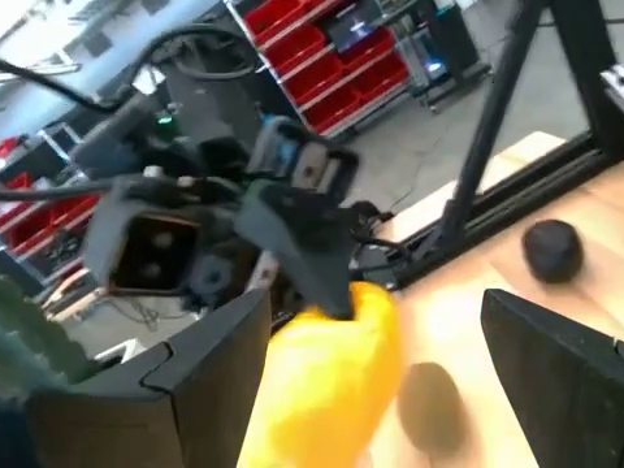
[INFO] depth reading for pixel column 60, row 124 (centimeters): 420
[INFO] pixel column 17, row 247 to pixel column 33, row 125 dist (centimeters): 123
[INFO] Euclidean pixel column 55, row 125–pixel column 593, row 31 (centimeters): 476
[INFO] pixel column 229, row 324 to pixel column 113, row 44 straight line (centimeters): 508
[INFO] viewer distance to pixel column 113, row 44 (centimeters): 436
